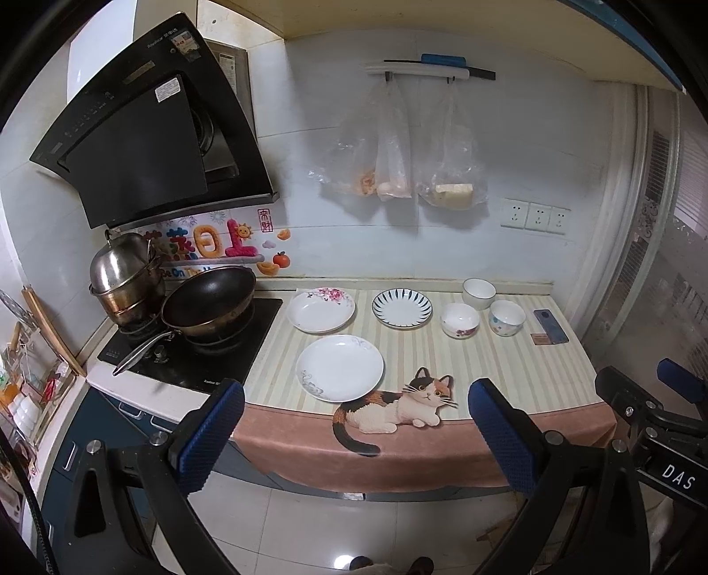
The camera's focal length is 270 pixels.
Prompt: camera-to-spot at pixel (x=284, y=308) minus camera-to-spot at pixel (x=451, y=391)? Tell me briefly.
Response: It's 27.8 cm deeper.

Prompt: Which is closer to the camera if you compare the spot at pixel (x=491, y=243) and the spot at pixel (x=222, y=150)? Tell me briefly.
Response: The spot at pixel (x=222, y=150), I think.

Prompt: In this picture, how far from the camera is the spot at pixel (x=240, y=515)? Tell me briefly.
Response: Roughly 88.6 cm.

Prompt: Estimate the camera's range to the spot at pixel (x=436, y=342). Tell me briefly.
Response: It's about 71.1 cm away.

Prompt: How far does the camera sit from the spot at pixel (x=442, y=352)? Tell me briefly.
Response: I'd estimate 67.9 cm.

